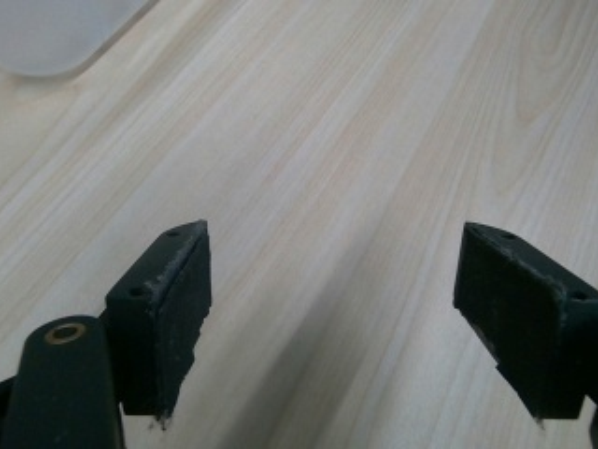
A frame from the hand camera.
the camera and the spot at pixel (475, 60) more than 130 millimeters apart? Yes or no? yes
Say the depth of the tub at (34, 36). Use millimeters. 162 millimeters
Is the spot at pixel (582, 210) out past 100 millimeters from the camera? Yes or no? yes
